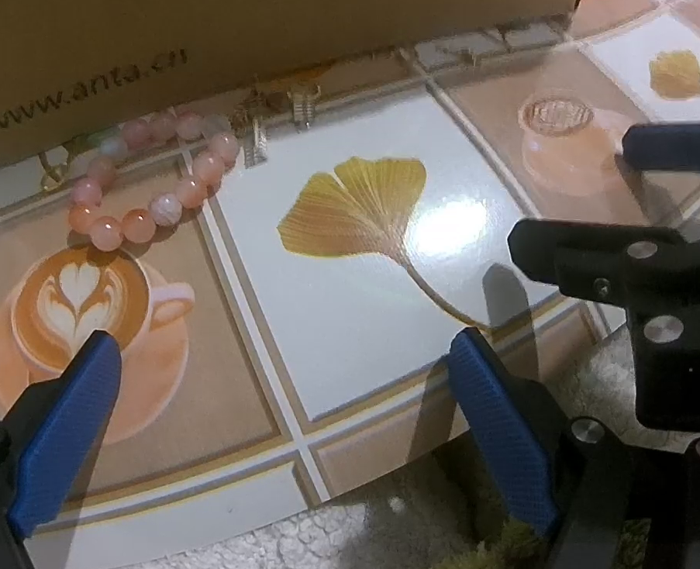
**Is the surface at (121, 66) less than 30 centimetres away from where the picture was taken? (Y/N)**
Y

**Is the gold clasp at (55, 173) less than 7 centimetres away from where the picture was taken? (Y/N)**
N

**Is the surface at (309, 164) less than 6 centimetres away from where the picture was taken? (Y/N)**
N

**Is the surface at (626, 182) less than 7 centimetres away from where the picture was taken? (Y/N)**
N

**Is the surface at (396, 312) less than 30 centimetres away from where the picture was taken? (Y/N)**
Y

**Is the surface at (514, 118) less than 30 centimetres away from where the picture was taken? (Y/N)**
Y

